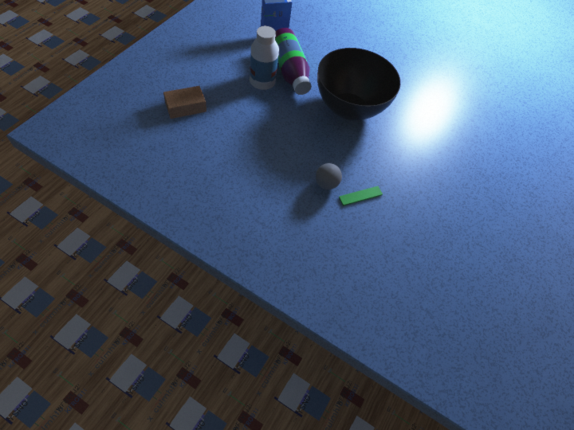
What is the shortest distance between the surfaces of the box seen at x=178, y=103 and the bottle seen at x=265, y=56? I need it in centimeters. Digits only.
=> 9
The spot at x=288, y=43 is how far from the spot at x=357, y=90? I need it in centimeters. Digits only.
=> 15
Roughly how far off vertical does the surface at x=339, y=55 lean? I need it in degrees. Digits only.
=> 8
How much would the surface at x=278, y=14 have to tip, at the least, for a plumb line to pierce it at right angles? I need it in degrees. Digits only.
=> 90
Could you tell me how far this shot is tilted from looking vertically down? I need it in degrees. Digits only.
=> 32
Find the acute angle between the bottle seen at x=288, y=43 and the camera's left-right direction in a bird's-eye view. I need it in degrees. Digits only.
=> 74
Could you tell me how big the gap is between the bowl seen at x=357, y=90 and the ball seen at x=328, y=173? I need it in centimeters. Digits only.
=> 9
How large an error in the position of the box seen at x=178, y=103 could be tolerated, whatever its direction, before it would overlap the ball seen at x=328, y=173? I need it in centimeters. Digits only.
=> 22
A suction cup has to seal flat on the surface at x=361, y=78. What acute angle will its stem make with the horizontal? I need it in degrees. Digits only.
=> 35
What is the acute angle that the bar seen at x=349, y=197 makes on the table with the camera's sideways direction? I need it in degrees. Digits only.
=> 21
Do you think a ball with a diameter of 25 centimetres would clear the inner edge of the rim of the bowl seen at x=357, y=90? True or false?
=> false
